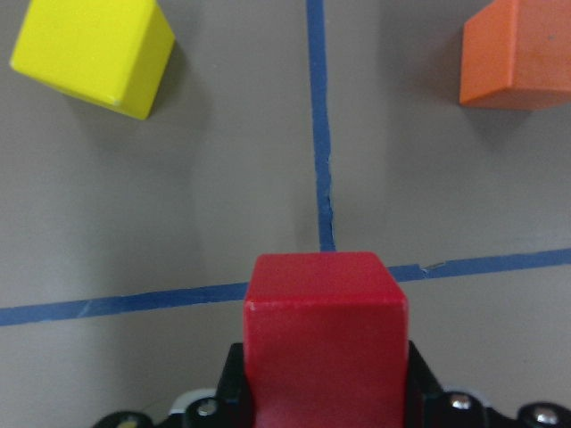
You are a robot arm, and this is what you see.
Query: Depth reading at the spot at pixel 179,229? Measure in inches. Return JSON.
Result: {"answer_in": 9.2}
Query: Depth reading at the spot at pixel 453,322? Measure in inches. Return JSON.
Result: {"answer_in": 9.9}
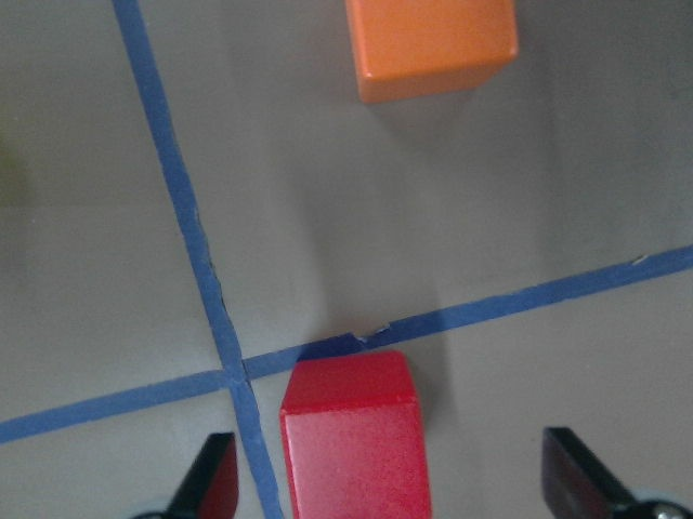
Query: Depth reading at the spot at pixel 362,389? Measure in inches. Return JSON.
Result: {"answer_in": 7.1}
Query: Depth reading at the spot at pixel 565,463? Measure in inches. Return JSON.
Result: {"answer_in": 5.1}
